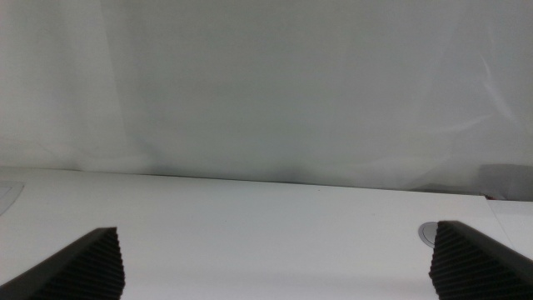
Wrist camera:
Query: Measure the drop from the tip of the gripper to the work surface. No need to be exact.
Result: I'd estimate 30 cm.
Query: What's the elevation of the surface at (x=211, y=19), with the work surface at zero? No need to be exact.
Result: It's 26 cm up.
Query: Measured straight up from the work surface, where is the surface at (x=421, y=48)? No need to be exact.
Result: It's 23 cm up.
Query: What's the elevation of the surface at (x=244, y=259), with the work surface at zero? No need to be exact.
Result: It's 0 cm up.
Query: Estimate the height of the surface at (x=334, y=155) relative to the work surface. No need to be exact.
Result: It's 5 cm up.
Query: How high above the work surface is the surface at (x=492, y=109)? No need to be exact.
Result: Its height is 14 cm.
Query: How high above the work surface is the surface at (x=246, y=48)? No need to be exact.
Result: Its height is 23 cm.
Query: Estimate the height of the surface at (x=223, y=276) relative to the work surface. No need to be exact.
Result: It's 0 cm up.
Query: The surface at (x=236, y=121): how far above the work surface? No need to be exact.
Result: Its height is 11 cm.
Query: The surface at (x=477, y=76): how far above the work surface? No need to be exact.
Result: It's 19 cm up.
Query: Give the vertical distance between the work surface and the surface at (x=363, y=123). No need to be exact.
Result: Its height is 11 cm.
